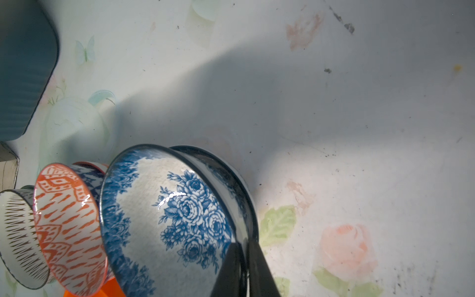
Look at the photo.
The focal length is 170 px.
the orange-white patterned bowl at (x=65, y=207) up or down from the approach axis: down
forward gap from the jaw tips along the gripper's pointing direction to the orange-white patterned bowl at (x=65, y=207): 79 mm
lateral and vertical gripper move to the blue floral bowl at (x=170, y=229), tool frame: left 59 mm and down 28 mm
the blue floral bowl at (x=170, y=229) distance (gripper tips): 75 mm
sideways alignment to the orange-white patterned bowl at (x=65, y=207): left 200 mm
